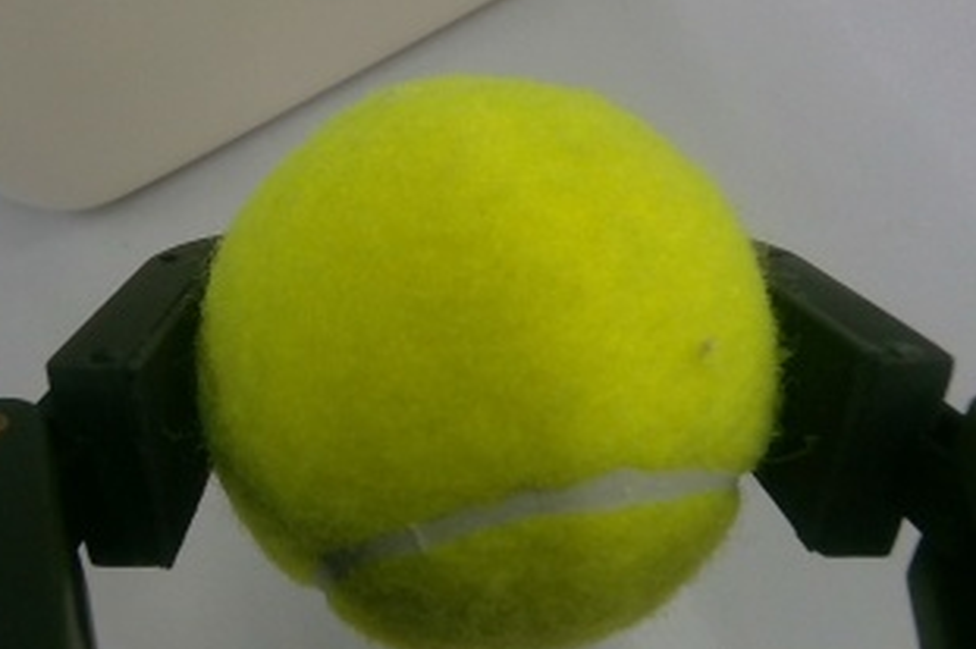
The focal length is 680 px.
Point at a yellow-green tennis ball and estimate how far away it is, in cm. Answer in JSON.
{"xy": [488, 349], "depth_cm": 6.6}
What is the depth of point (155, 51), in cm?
16.7
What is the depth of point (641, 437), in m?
0.066
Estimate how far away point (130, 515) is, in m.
0.076
